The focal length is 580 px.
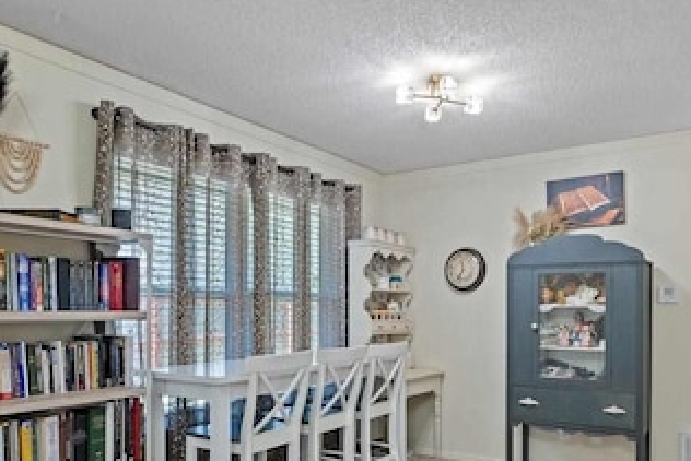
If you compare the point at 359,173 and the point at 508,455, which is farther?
the point at 359,173

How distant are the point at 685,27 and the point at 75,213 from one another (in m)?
2.71

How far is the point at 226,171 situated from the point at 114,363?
53.1 inches

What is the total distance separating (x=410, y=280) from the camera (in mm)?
4829

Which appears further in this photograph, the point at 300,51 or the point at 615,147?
the point at 615,147

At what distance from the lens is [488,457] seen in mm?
4193

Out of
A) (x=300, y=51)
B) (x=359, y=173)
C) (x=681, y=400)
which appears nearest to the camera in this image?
(x=300, y=51)

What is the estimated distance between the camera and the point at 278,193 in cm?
398

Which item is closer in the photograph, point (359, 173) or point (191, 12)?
point (191, 12)

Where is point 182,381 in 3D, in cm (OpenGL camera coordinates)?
(-74, -71, -273)

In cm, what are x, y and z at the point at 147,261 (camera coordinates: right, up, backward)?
(-90, -17, -286)

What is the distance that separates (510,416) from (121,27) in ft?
10.2

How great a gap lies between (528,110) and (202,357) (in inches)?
92.7

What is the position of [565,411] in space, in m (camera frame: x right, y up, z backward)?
(1.45, -1.19, -3.56)

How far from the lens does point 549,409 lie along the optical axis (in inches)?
143

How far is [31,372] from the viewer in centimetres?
243

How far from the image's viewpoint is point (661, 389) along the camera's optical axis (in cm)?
356

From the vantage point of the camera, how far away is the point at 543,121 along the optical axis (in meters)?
3.63

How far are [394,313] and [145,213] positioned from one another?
83.0 inches

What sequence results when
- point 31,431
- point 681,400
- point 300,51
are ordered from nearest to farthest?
point 31,431
point 300,51
point 681,400

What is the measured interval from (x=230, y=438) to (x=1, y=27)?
201cm

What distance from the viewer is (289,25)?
2606 mm

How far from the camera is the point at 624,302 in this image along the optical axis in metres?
3.45
